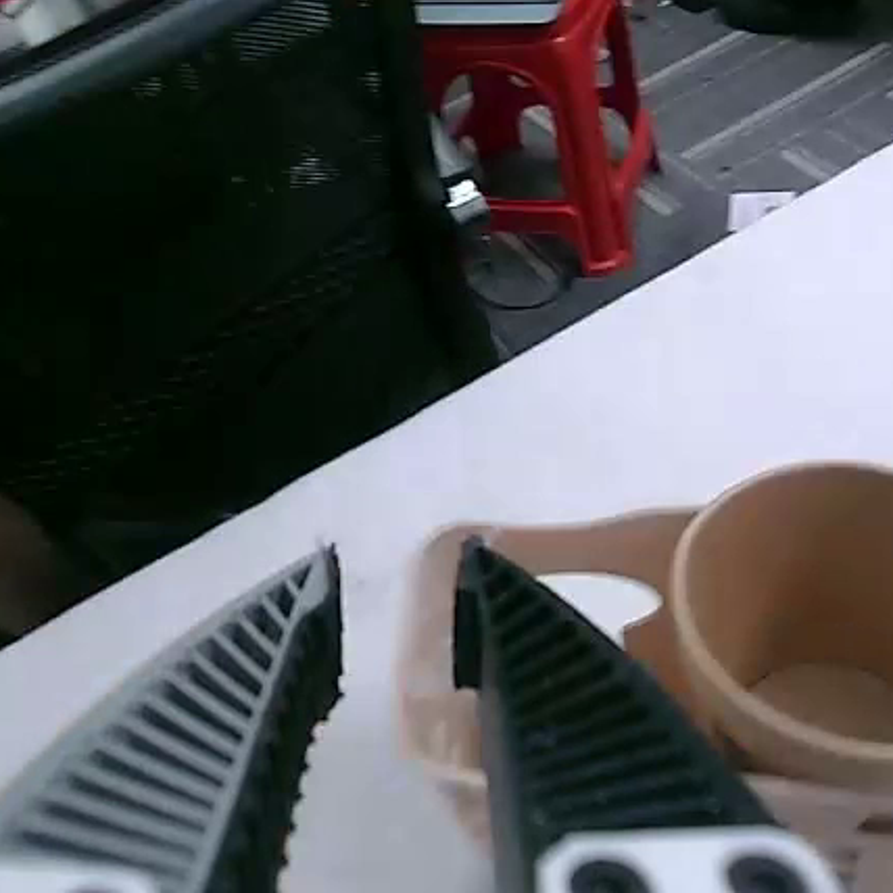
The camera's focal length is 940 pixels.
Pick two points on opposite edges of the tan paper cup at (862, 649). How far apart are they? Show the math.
Actual size ≈ 7.4 cm
Endpoints: (862, 466), (862, 789)
Size in the image = 789 − 466 = 323 px
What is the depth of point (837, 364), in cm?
45.3
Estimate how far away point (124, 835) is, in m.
0.083
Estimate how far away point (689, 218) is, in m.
1.604
